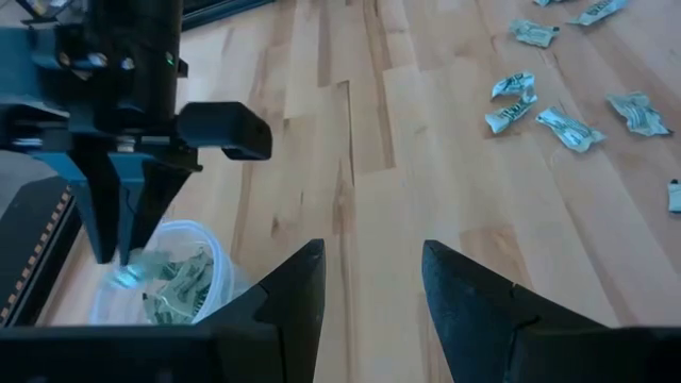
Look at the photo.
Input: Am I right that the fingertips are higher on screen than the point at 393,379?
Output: Yes
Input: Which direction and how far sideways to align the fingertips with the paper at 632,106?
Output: Right: 9.5 inches
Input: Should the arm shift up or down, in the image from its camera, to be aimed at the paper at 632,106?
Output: Up
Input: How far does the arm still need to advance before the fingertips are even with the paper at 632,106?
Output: 8.3 inches
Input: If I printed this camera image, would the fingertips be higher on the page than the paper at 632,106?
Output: No
